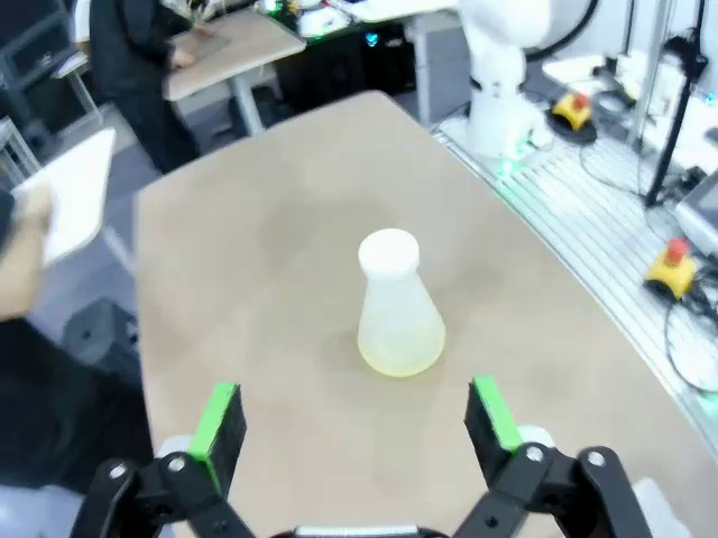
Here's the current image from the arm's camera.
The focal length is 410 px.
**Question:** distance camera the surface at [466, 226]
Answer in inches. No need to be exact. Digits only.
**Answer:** 23

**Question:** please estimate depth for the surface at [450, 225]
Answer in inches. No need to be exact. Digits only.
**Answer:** 23

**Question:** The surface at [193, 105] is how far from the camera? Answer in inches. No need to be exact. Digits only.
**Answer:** 126

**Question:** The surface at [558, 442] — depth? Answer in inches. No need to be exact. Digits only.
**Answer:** 15

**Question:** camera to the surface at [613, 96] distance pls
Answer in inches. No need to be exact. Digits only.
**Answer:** 35

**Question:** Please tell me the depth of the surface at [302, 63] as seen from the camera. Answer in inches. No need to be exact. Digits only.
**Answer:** 75

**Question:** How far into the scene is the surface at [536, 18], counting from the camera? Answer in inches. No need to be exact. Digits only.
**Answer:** 22

